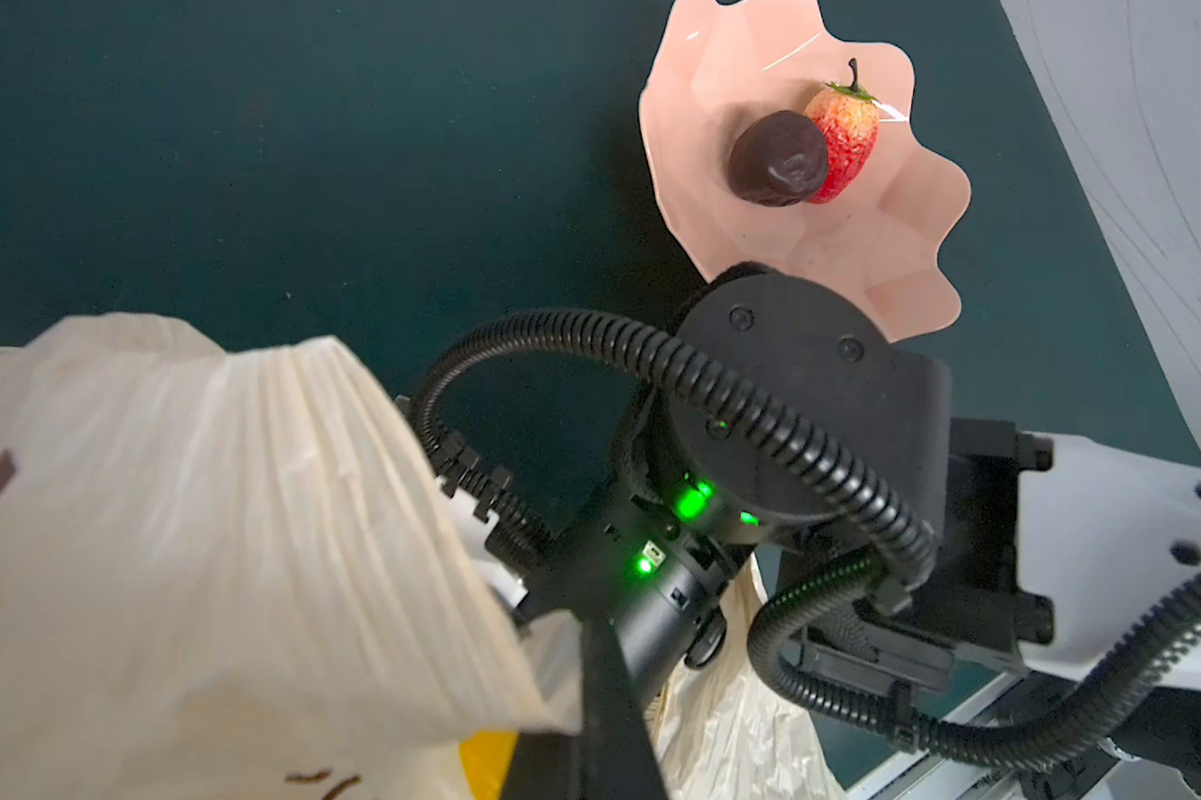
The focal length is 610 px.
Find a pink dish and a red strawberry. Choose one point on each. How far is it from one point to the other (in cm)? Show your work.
Pink dish: pixel (745, 59), depth ≈ 40.6 cm
Red strawberry: pixel (842, 108), depth ≈ 39.0 cm
Gap in the image plane ≈ 6.8 cm
Depth gap = 40.6 − 39.0 = 1.6 cm
Total distance = √(gap in the image plane² + depth gap²) = √(6.8² + 1.6²) = 7.0 cm
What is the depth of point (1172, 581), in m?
0.157
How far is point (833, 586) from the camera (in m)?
0.156
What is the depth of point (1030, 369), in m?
0.490
